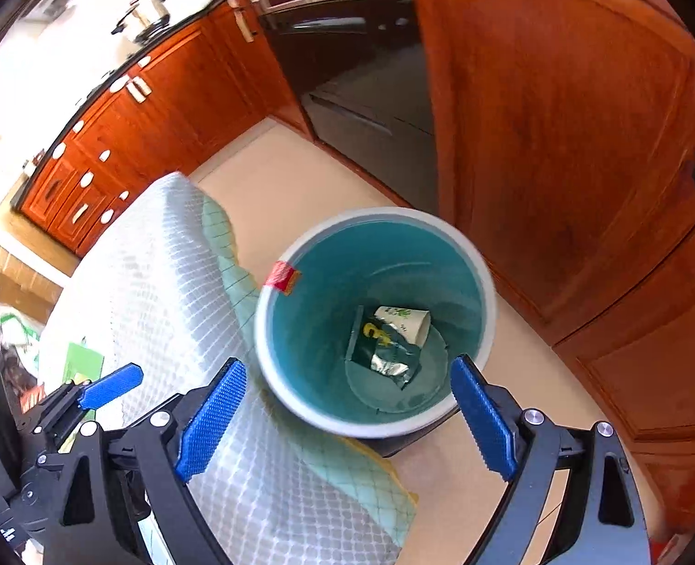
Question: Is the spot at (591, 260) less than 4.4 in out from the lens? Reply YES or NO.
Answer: NO

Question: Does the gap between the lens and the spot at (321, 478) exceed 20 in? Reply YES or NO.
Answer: NO

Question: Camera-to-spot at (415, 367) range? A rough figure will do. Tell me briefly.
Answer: 17 in.

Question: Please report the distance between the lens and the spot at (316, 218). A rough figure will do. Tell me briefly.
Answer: Maybe 35 in.

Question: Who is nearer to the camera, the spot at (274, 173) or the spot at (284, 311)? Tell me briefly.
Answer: Looks like the spot at (284, 311).

